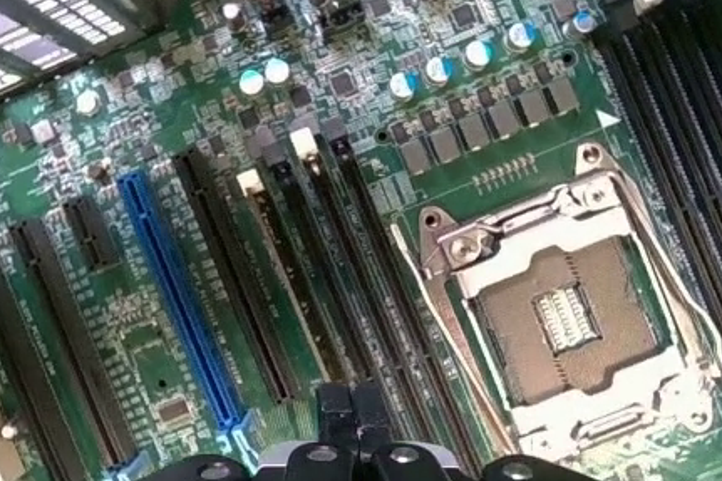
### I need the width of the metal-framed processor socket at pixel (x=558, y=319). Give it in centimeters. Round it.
7

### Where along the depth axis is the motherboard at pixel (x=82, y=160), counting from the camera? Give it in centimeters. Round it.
23

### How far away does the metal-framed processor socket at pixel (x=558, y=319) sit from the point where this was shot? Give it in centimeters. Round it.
22

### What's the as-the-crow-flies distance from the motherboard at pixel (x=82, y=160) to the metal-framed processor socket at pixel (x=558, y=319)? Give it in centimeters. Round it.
17

